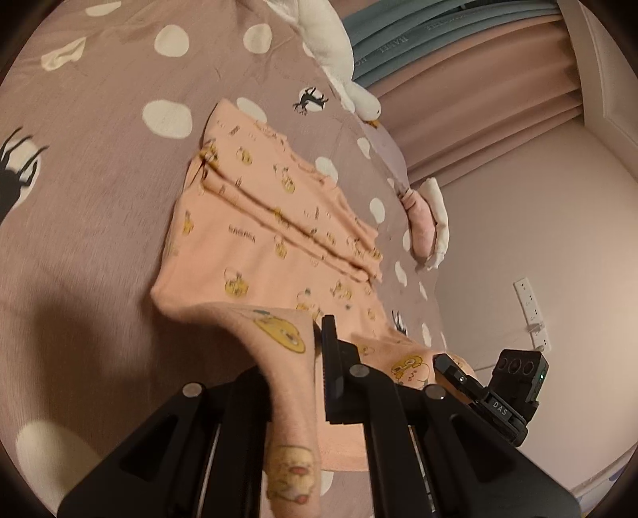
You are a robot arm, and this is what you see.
The distance between the lens and the point at <190, 259> is 16 cm.
The distance between the lens and the small peach garment at <259, 239> is 24 cm.
The distance between the lens and the curtains at <459, 80> is 87 cm.
The distance between the lens and the point at <215, 204> is 20 cm.
The distance between the lens and the point at <453, 122> is 110 cm.
